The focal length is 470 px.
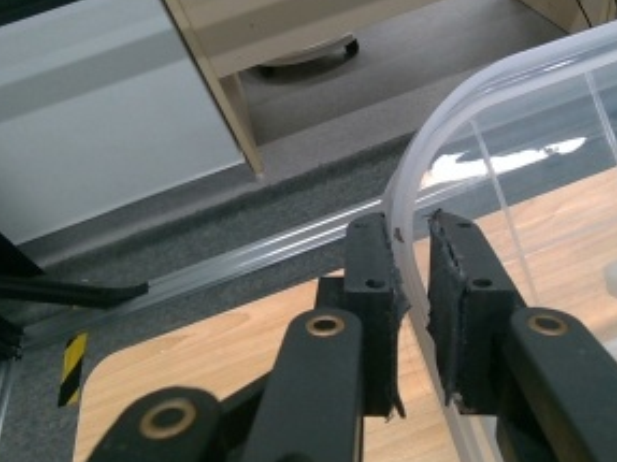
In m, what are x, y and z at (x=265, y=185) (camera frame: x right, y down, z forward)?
(-0.123, -0.134, 1.399)

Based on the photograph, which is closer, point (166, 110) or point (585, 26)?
point (166, 110)

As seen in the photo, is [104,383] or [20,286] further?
[20,286]

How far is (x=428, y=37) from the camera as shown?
66.39 inches

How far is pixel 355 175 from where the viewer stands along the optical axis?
1332mm

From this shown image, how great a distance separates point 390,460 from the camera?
0.264 meters

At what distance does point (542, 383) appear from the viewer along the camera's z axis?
5.8cm

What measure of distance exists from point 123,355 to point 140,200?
1.084 metres

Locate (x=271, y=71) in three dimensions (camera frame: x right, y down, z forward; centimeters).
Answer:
(-13.7, -61.6, 181.5)

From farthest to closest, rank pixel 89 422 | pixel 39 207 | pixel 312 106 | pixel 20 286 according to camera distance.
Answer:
pixel 312 106 > pixel 39 207 > pixel 20 286 > pixel 89 422

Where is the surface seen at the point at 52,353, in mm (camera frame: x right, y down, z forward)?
(-617, 298, 1205)

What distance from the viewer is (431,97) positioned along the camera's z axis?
1452mm

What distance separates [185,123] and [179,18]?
0.262 m

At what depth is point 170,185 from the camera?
137.5 centimetres

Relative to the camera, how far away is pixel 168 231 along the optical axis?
1.392 m

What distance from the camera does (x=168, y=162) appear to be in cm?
132.2

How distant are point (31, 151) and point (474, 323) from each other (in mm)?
1357

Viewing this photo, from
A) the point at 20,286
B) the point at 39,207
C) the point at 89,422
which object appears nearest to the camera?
the point at 89,422

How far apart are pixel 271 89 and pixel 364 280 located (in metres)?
1.736

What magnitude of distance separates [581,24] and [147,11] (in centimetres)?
128.5

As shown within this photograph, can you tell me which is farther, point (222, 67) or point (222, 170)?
point (222, 170)

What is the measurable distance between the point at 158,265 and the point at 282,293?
1032 mm

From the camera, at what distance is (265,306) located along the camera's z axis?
0.361 metres
